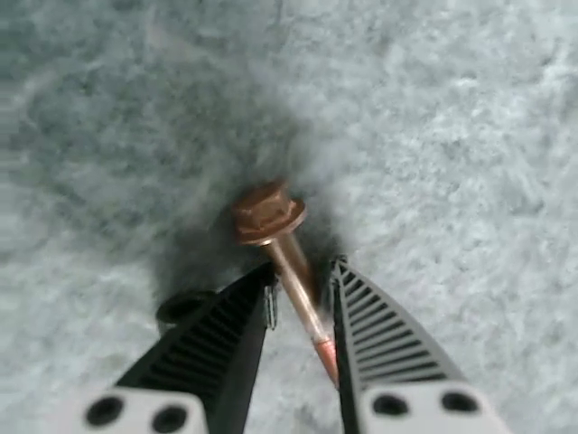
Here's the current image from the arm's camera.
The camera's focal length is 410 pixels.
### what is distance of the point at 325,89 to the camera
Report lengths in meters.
0.119 meters

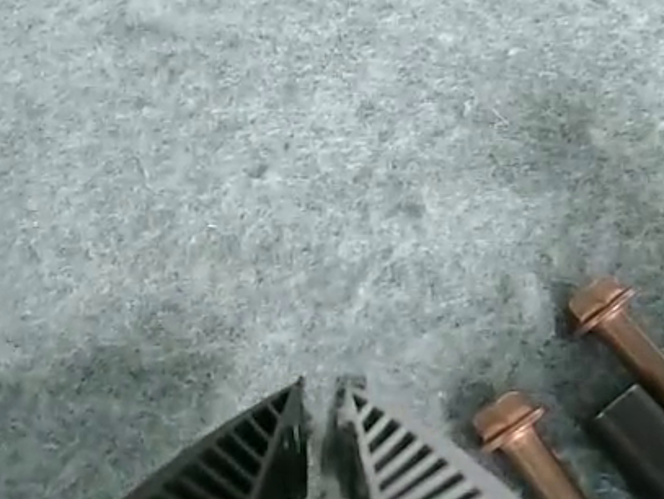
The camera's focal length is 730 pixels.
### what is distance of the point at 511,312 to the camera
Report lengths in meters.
0.207 meters

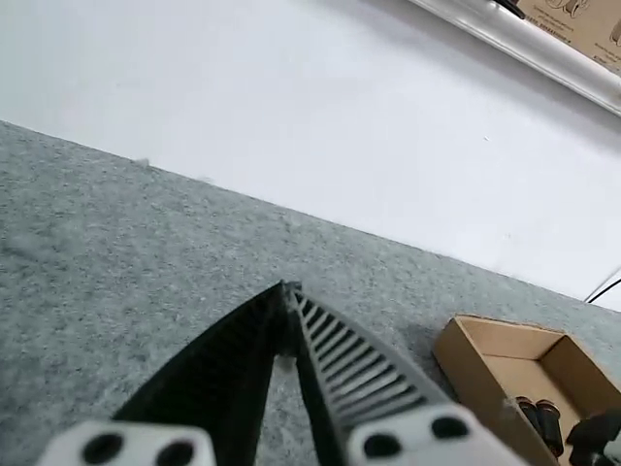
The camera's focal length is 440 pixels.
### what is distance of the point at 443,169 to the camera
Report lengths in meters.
0.507 meters

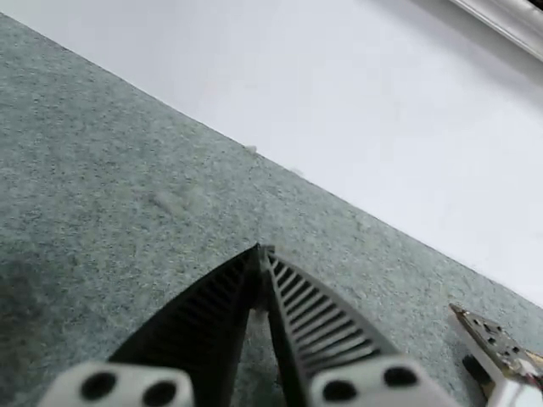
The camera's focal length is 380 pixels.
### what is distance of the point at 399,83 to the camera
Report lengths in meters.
0.411 meters

